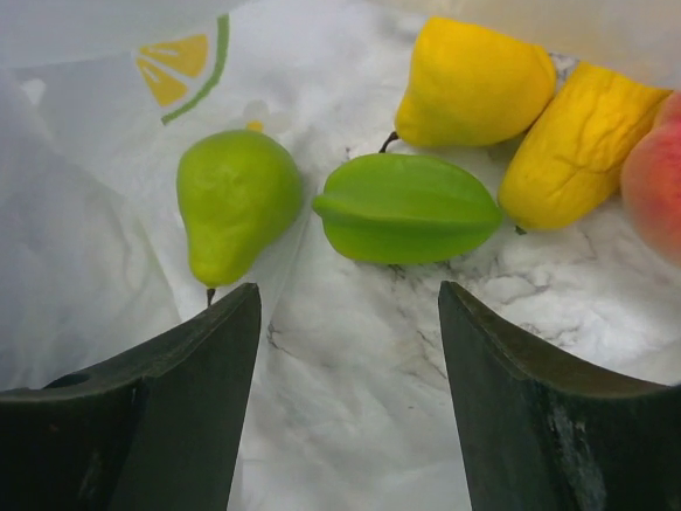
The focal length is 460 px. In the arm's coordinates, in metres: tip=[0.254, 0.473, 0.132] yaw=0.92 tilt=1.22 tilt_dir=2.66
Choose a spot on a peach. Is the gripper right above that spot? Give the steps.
Peach: pixel (680, 174)
Going straight down, the gripper lands at: (444, 327)
Error right in the image ≈ 0.105 m
Error up in the image ≈ 0.039 m
Image right, in the arm's axes = (cos(yaw), sin(yaw)) = (cos(0.92), sin(0.92)) = (0.606, 0.796)
Image up, in the arm's axes = (-sin(yaw), cos(yaw)) = (-0.796, 0.606)
Move = error right × image right + error up × image up = 0.105 × (0.606, 0.796) + 0.039 × (-0.796, 0.606) = (0.033, 0.107) m
Target = tip + move = (0.254, 0.473) + (0.033, 0.107) = (0.287, 0.580) m
Distance to move = √(0.033² + 0.107²) = 0.112 m
Lined up (within 0.02 m)? 0.112 ≥ 0.02, so no
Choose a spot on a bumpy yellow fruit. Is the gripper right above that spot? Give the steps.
Bumpy yellow fruit: pixel (565, 166)
Going straight down, the gripper lands at: (444, 327)
Error right in the image ≈ 0.070 m
Error up in the image ≈ 0.060 m
Image right, in the arm's axes = (cos(yaw), sin(yaw)) = (cos(0.92), sin(0.92)) = (0.606, 0.796)
Image up, in the arm's axes = (-sin(yaw), cos(yaw)) = (-0.796, 0.606)
Move = error right × image right + error up × image up = 0.070 × (0.606, 0.796) + 0.060 × (-0.796, 0.606) = (-0.005, 0.092) m
Target = tip + move = (0.254, 0.473) + (-0.005, 0.092) = (0.249, 0.565) m
Distance to move = √((-0.005)² + 0.092²) = 0.092 m
Lined up (within 0.02 m)? 0.092 ≥ 0.02, so no
